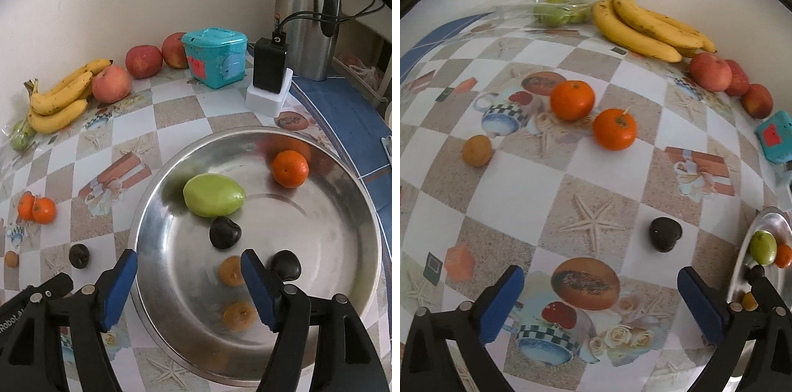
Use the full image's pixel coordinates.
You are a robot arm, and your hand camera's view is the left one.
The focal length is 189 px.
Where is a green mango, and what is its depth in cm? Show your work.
Pixel: (212, 195)
Opposite edges: (182, 194), (245, 197)
Size in the image = √((245 - 182)² + (197 - 194)²) = 63 px
Real size ≈ 5.4 cm
Distance = focal length · real size / size in the image = 189 · 5.4 / 63 = 16.2 cm
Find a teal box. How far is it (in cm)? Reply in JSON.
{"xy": [215, 58], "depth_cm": 20.1}
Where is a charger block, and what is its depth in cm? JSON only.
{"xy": [268, 65], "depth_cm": 16.0}
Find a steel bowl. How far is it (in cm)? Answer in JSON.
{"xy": [327, 239], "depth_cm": 14.7}
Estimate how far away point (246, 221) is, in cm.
17.2
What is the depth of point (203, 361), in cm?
10.8
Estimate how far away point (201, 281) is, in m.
0.158
